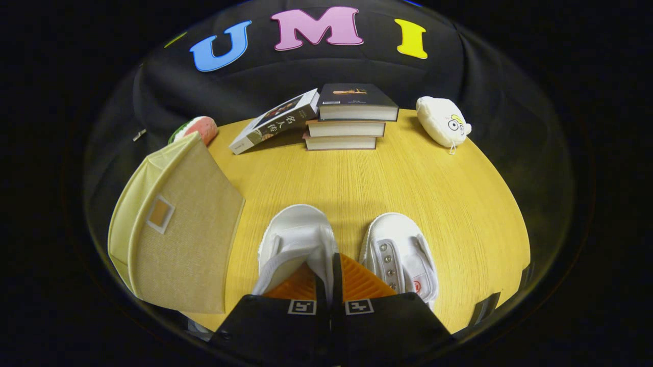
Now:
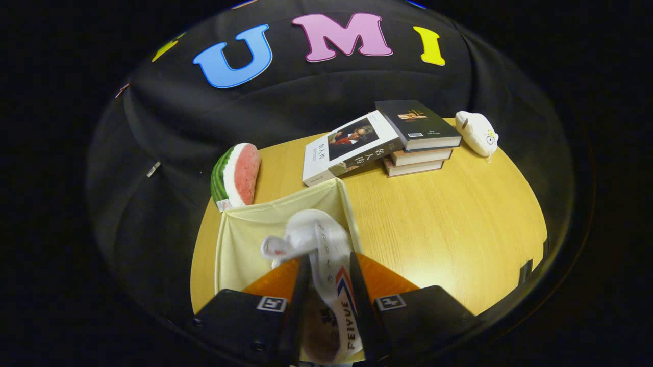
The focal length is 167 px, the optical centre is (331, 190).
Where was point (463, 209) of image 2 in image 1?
[385, 194]
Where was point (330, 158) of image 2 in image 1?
[254, 127]
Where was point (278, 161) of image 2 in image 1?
[229, 134]
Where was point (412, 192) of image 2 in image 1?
[323, 167]
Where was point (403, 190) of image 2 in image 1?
[313, 164]
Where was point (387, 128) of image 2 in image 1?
[308, 98]
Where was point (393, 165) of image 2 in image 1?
[308, 136]
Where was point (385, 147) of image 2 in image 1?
[296, 114]
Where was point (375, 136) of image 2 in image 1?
[293, 106]
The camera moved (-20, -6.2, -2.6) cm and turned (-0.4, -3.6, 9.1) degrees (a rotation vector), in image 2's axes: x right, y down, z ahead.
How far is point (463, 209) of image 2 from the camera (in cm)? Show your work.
Same point in image 1: (385, 194)
Lens distortion: too large to triangulate
Depth by eye ≈ 30.0 cm
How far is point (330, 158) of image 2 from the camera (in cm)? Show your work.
Same point in image 1: (254, 127)
Lens distortion: too large to triangulate
Depth by eye ≈ 40.8 cm
